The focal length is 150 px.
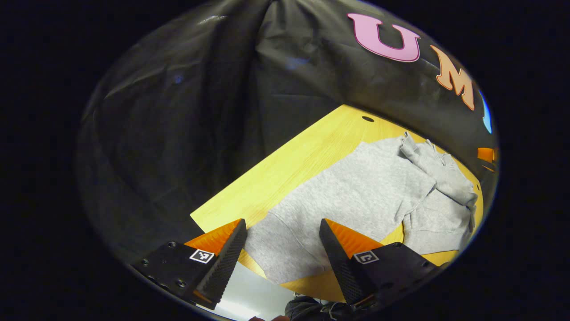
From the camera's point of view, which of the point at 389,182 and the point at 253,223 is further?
the point at 389,182

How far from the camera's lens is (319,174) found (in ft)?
0.700

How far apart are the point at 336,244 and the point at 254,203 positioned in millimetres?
116

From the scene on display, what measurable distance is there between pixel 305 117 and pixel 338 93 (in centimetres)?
21.2

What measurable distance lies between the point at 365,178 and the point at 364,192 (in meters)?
0.035

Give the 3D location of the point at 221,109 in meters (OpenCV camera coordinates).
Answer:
(-0.220, -0.210, 0.427)

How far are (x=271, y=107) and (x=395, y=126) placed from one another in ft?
1.891

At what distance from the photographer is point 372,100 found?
48.9 cm

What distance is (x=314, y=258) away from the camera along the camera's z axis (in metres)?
0.112

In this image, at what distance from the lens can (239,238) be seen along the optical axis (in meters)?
0.111

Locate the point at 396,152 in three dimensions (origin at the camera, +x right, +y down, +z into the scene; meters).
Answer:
(0.264, -0.029, 0.262)

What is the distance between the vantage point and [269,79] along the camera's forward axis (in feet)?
1.747

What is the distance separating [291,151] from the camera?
26.4 centimetres

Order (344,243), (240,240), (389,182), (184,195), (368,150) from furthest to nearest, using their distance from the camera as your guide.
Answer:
(184,195), (368,150), (389,182), (240,240), (344,243)

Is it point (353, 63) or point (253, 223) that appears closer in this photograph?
point (253, 223)

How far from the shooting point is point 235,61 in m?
0.356

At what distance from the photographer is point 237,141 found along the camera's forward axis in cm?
58.5
